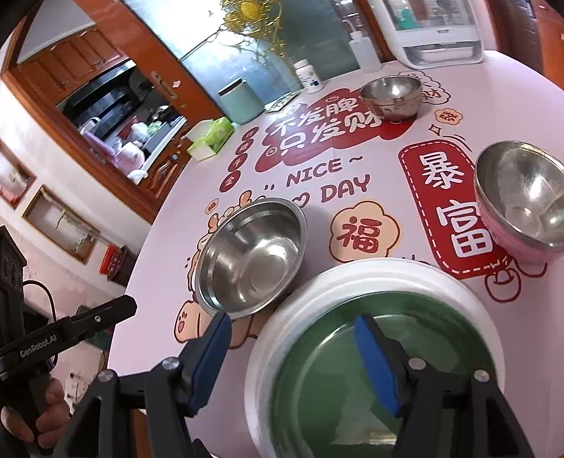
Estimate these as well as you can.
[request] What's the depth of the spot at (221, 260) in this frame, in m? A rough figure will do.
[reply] It's about 0.30 metres away.
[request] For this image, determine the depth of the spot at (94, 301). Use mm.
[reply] Depth: 1221 millimetres.
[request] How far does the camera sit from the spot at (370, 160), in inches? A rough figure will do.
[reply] 12 inches or so.
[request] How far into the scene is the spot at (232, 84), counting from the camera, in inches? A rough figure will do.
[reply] 24 inches.
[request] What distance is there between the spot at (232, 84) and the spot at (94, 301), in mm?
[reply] 1588 millimetres or so.
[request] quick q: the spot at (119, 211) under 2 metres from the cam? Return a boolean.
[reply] True
